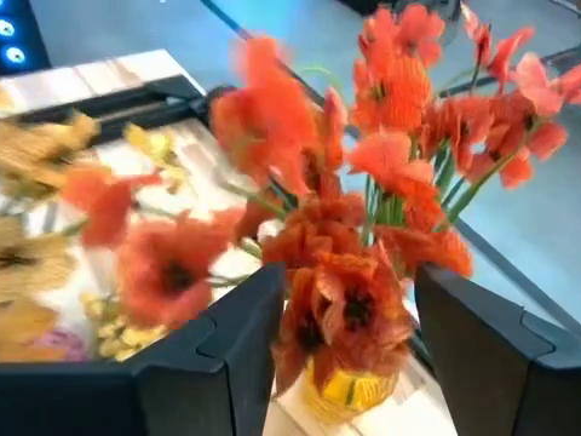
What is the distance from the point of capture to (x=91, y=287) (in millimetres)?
390

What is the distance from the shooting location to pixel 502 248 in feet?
5.366

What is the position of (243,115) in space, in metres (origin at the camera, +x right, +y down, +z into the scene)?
(-0.012, -0.026, 0.101)

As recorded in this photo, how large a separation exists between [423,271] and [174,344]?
64 millimetres

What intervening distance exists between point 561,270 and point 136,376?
196.2 cm

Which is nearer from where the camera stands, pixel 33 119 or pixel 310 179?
pixel 310 179

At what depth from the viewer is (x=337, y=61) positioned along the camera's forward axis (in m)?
2.383

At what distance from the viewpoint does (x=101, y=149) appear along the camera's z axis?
509 mm

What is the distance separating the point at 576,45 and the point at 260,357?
4.212 m

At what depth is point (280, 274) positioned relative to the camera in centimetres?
9.7

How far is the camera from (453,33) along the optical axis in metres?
2.892

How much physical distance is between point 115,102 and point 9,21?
1552mm

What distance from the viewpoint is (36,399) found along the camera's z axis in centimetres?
3.5

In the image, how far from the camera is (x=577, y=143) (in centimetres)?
224.0

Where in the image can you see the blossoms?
(349, 259)

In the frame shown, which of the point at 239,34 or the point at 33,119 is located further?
the point at 239,34

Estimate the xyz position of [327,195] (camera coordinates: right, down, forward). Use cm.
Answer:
(1.1, -0.6, 11.1)

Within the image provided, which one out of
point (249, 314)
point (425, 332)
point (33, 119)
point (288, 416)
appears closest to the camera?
point (249, 314)
